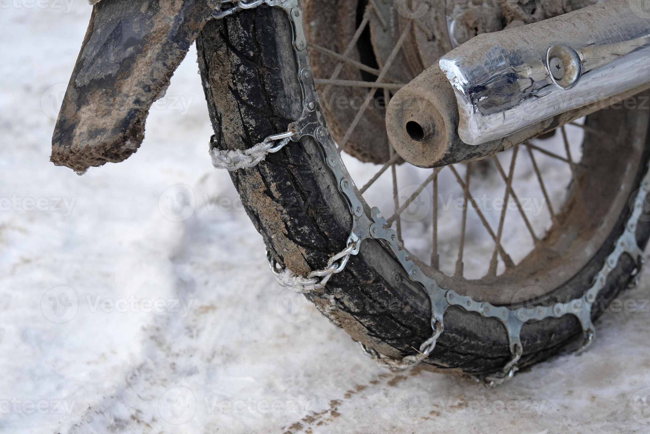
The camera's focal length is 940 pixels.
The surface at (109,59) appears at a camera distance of 23.9 inches.
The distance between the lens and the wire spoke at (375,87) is 31.0 inches.
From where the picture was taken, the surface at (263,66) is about 25.5 inches away.
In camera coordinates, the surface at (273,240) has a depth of 27.4 inches.
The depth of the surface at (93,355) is 34.8 inches.
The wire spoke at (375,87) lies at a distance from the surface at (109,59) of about 10.1 inches.
